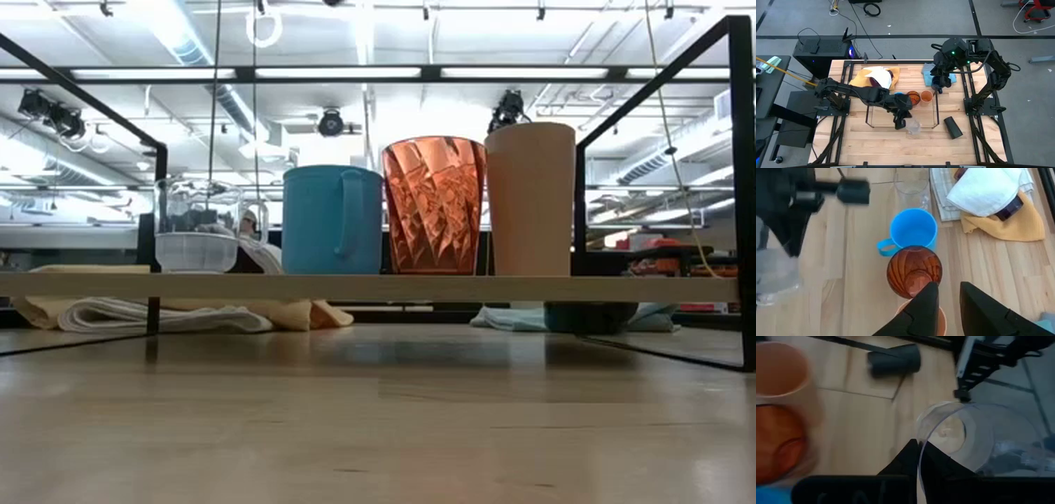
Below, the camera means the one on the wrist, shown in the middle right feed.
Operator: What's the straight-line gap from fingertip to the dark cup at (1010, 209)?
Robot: 444 mm.
